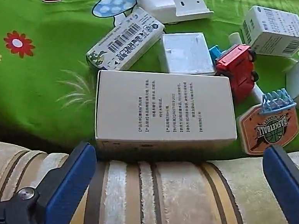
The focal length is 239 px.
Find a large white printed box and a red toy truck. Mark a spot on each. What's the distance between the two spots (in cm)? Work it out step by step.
Large white printed box: at (165, 110), depth: about 15.8 cm
Red toy truck: at (238, 65), depth: about 19.7 cm
Gap across the image: about 6.8 cm
Depth gap = 19.7 - 15.8 = 3.9 cm
Straight-line distance = sqrt(gap across the image^2 + depth gap^2) = sqrt(6.8^2 + 3.9^2) = 7.8 cm
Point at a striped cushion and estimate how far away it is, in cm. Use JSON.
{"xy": [163, 218], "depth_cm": 11.4}
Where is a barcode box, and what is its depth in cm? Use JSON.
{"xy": [124, 44], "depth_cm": 20.7}
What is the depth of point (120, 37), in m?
0.209
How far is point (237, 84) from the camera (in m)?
0.209
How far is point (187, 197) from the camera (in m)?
0.129
